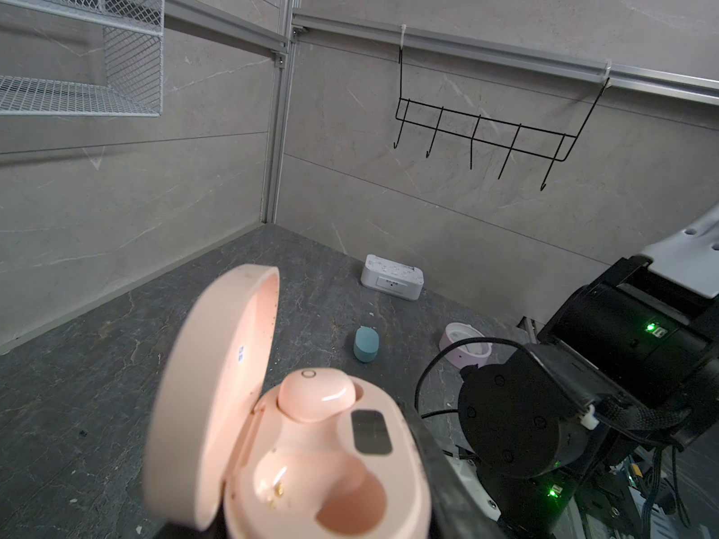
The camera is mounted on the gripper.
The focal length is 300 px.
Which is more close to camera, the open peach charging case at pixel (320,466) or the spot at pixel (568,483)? The open peach charging case at pixel (320,466).
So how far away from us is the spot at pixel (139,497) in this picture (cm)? 28.2 cm.
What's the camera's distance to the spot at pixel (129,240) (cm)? 49.7 cm.
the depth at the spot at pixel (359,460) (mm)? 63 mm.
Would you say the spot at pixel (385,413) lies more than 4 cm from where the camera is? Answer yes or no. Yes.
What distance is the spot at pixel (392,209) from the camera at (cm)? 79.2 cm.
